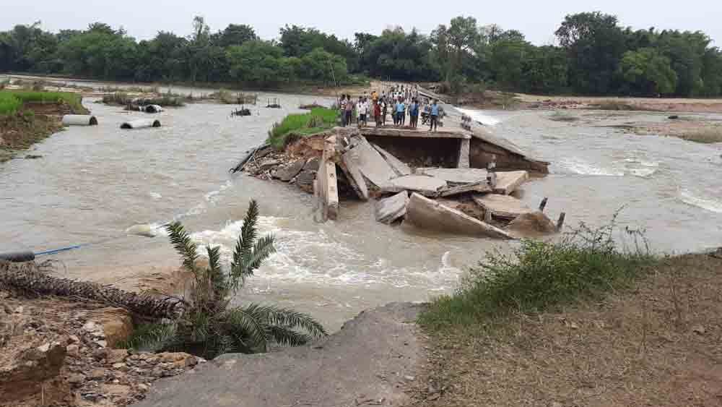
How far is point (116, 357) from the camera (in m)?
5.555
